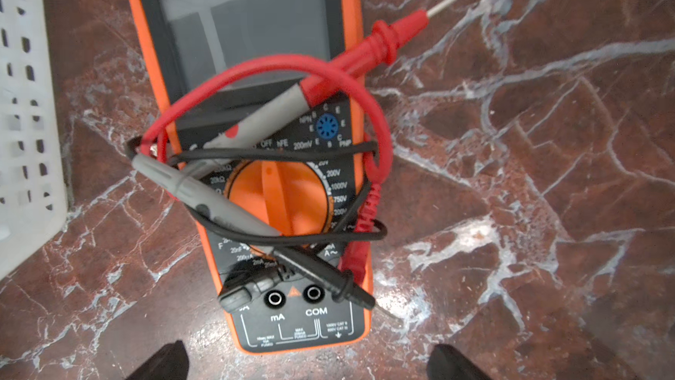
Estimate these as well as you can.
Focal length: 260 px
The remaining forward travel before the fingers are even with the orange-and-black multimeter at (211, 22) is 46 mm.
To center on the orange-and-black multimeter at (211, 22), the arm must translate left.
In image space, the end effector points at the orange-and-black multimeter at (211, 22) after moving up.
